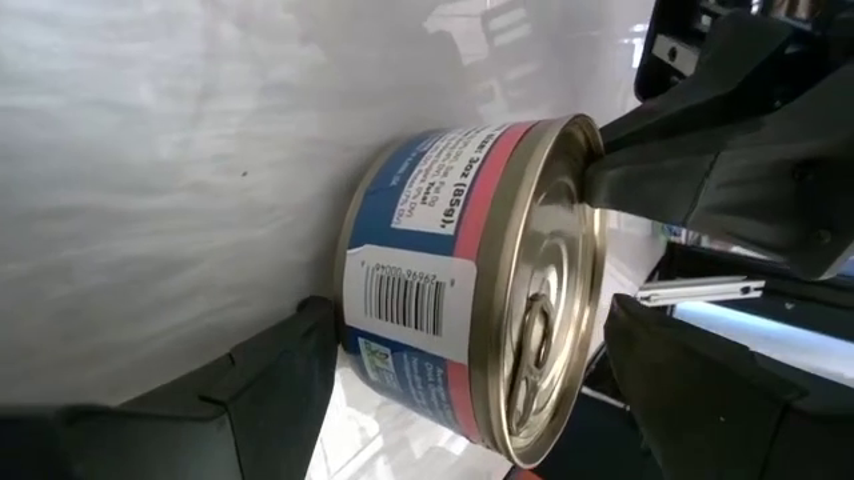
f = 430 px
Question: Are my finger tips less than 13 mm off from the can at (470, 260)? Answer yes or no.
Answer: No

